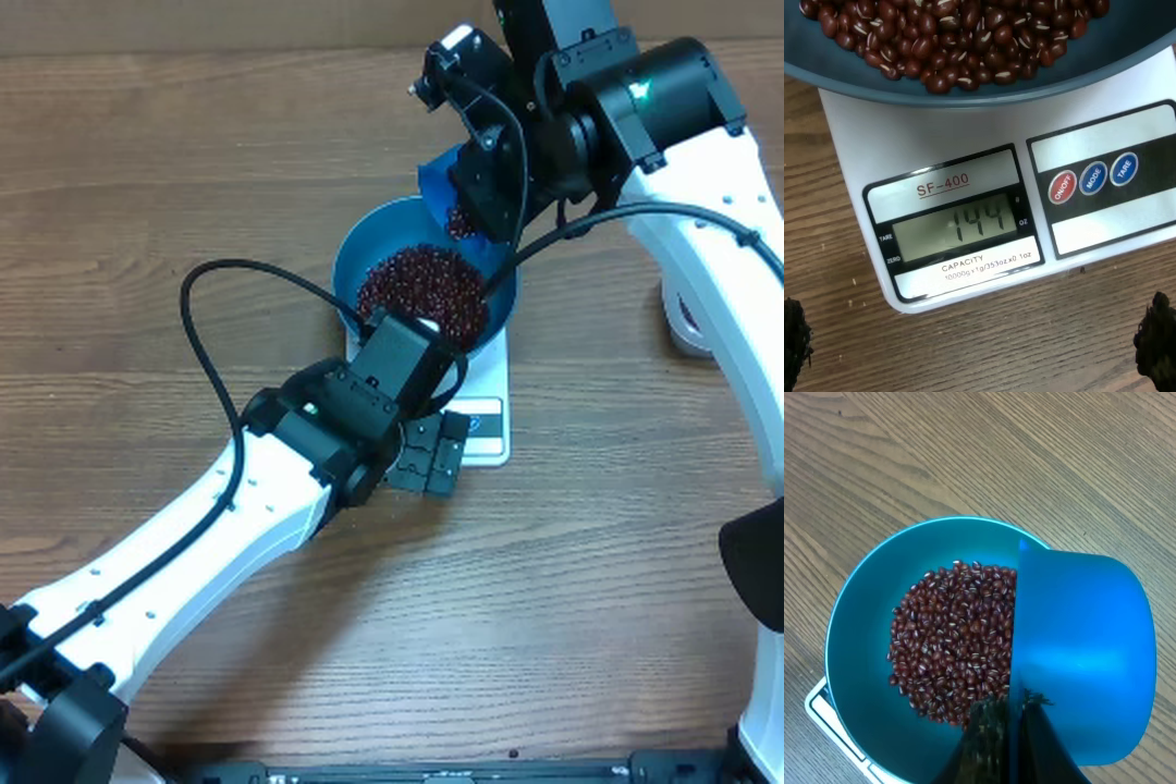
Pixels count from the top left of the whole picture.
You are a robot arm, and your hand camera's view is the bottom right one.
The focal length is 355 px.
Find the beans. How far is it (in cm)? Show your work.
Position in the image: (952, 643)
Edges: (942, 722), (959, 561)
Apparent size = sqrt((959 - 942)^2 + (722 - 561)^2) = 162 px
True size ≈ 12.2 cm
Distance from the camera = focal length * true size / apparent size = 355 * 12.2 / 162 = 26.7 cm
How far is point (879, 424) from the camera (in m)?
0.338
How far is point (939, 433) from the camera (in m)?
0.336
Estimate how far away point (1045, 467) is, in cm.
33.2
